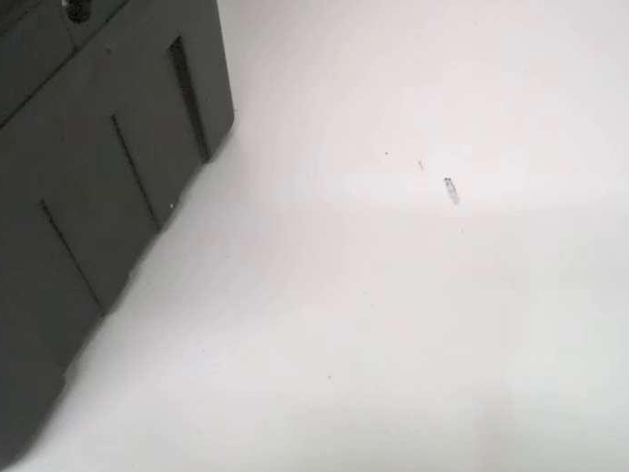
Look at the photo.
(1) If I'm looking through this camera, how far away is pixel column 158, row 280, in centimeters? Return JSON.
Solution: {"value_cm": 25.1}
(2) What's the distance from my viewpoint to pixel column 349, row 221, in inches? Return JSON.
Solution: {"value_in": 10.3}
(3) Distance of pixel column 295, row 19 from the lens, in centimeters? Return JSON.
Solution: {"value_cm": 37.3}
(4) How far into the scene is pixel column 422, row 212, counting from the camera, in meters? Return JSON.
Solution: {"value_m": 0.260}
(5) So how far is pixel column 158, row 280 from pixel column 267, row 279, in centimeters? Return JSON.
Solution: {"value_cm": 4.5}
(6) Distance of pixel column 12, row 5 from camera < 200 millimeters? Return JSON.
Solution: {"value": true}
